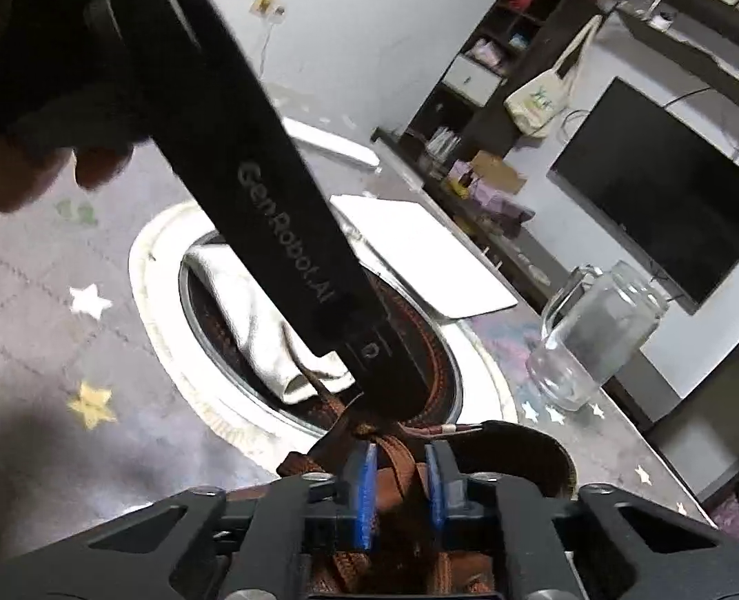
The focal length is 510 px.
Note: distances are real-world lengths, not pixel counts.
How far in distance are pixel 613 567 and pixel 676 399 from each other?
7.469 ft

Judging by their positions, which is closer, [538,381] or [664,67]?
[538,381]

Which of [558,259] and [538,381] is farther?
[558,259]

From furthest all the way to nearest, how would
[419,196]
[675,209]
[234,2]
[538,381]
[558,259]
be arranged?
[558,259] → [675,209] → [234,2] → [419,196] → [538,381]

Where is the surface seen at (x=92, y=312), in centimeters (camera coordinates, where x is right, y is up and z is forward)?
(-15.7, -0.5, 26.1)

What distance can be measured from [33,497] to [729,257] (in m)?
2.407

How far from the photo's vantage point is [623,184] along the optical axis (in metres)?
2.186

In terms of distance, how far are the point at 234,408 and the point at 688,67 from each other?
2.574 m

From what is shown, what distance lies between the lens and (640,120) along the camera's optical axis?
6.906 ft

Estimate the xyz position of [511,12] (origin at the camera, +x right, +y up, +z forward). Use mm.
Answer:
(704, 1500, 2284)

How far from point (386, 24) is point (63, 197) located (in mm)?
2187

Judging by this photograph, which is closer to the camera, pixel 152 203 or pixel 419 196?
pixel 152 203

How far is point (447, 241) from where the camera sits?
24.94 inches

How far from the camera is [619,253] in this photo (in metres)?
2.239

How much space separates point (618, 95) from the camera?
2.176 metres

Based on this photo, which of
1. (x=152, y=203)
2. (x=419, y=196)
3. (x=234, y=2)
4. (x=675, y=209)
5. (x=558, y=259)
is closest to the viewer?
(x=152, y=203)

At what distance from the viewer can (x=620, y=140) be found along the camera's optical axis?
2.179 meters

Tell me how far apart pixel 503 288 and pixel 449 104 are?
2.241m

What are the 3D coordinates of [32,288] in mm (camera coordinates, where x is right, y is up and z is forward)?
(-192, 9, 246)

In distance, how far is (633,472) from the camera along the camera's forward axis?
1.461ft

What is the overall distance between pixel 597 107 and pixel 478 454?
250.8 centimetres

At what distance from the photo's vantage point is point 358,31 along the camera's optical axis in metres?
2.082

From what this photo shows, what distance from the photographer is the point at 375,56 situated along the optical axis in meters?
2.237
